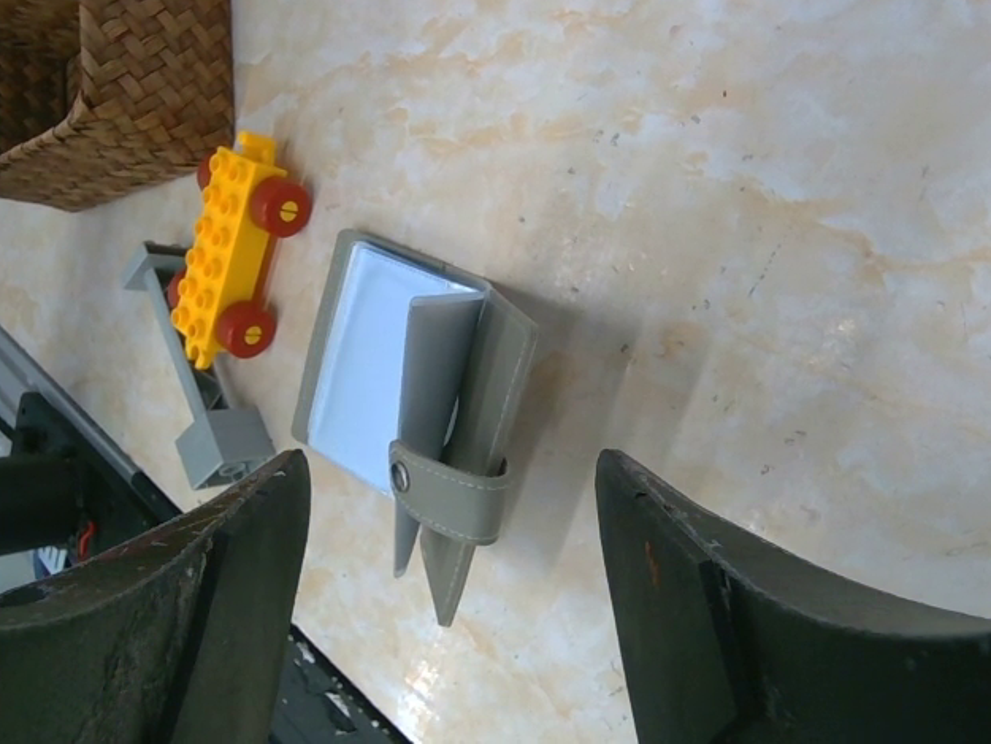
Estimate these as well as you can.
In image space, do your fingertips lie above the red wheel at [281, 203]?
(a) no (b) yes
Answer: (a) no
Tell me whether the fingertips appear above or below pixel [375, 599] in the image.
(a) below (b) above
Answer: (b) above
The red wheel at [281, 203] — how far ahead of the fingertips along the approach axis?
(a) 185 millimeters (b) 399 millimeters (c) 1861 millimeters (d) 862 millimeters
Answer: (a) 185 millimeters
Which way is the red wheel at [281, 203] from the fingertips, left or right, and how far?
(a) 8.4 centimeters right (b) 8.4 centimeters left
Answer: (b) 8.4 centimeters left
